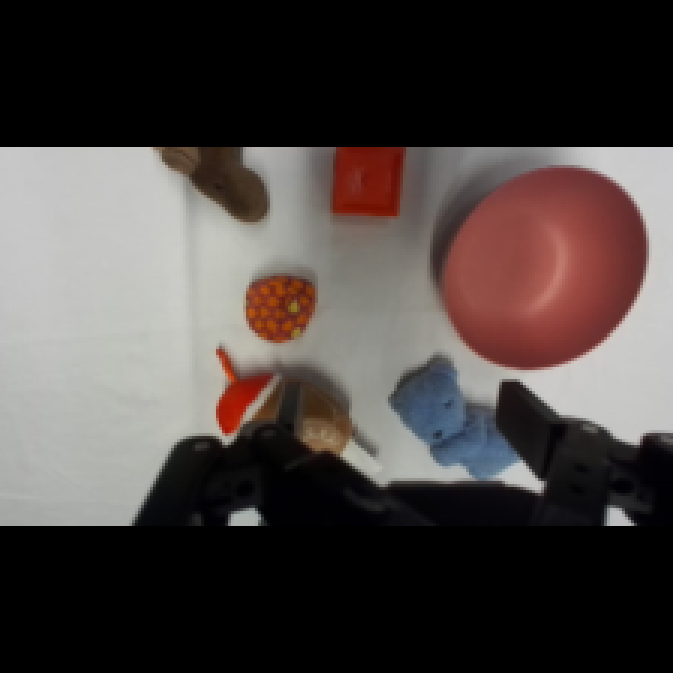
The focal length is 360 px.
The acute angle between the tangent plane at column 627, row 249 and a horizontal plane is 65 deg.
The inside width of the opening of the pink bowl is 6.1 inches.
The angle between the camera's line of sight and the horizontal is 73 deg.
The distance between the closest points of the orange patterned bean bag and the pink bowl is 4.6 inches.
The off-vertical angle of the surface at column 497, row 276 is 90 deg.
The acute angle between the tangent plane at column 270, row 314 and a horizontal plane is 21 deg.
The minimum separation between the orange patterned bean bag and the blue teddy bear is 4.7 inches.
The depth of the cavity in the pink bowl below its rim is 2.3 inches.
